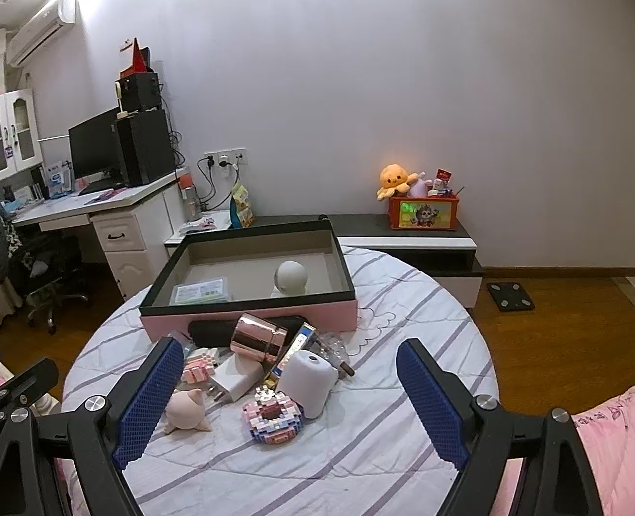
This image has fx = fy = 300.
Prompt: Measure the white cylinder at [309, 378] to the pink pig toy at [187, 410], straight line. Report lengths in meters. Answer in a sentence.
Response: The white cylinder at [309, 378] and the pink pig toy at [187, 410] are 0.121 m apart.

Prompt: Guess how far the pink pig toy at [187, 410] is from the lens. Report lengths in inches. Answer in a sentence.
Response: The pink pig toy at [187, 410] has a depth from the camera of 9.4 in.

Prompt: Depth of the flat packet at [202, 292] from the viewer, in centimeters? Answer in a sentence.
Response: The flat packet at [202, 292] has a depth from the camera of 40.0 cm.

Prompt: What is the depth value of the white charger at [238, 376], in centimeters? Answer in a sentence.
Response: The estimated depth of the white charger at [238, 376] from the camera is 29.0 cm.

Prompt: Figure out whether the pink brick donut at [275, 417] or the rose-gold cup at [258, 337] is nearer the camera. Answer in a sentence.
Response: Of the rose-gold cup at [258, 337] and the pink brick donut at [275, 417], the shallower in depth is the pink brick donut.

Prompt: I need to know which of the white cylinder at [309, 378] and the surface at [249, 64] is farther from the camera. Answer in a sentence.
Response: Comparing the surface at [249, 64] and the white cylinder at [309, 378], the more distant object is the surface at [249, 64].

